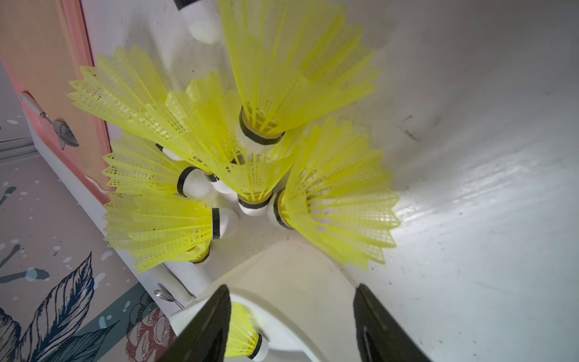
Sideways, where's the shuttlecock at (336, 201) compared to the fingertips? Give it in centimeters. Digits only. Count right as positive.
2.8
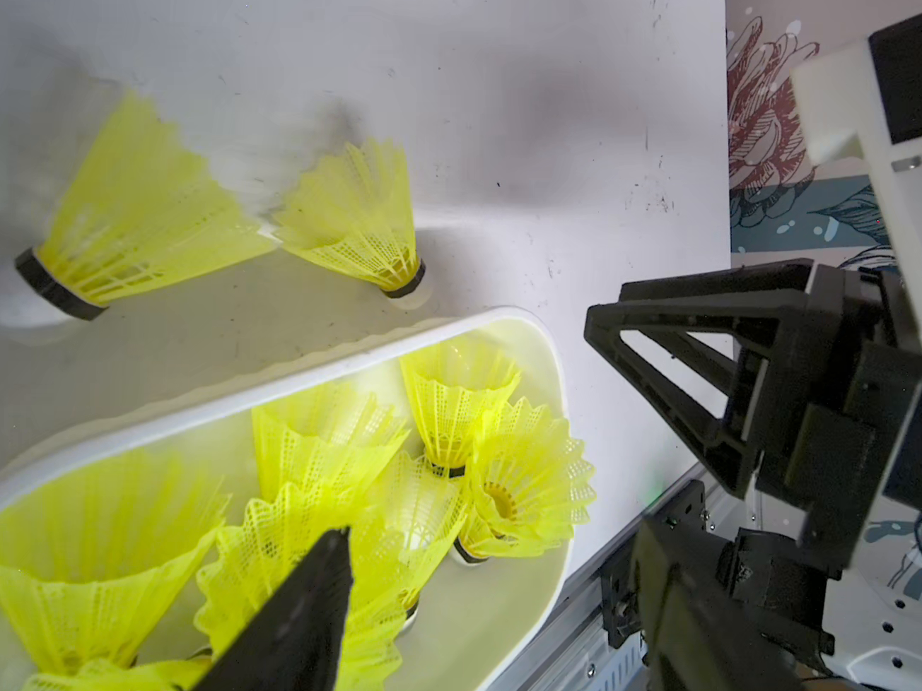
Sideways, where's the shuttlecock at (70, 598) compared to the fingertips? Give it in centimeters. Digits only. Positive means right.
-11.3
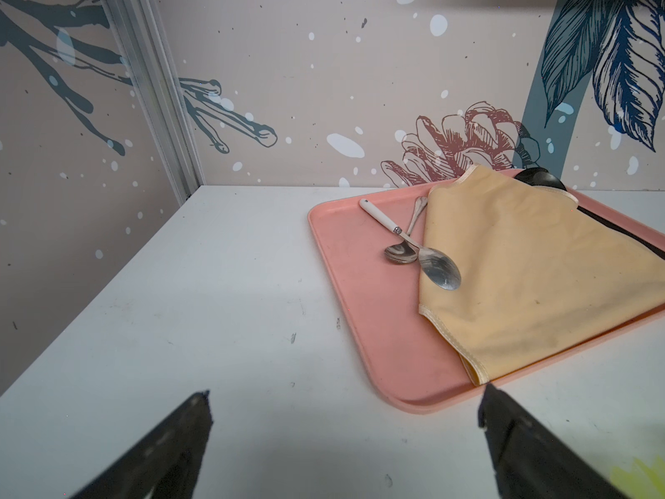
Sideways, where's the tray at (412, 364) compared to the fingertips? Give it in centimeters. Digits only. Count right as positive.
4.7
